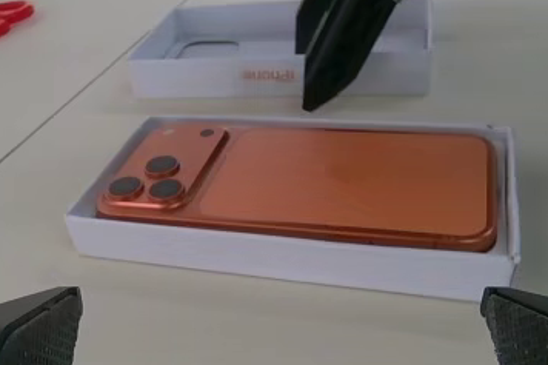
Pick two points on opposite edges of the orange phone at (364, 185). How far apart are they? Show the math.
Physical size ~ 15.4 cm
Edge pixels: (120, 167), (496, 195)
Size in the image = sqrt((496 - 120)**2 + (195 - 167)**2) = 377 px
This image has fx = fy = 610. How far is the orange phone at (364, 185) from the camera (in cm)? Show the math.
Distance from the camera = focal length * physical size / size in the image = 610 * 15.4 / 377 = 24.9 cm
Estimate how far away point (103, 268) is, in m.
0.26
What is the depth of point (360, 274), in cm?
21.8
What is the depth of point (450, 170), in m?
0.24
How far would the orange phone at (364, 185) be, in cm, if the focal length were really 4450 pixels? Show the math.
Distance from the camera = focal length * physical size / size in the image = 4450 * 15.4 / 377 = 181.8 cm
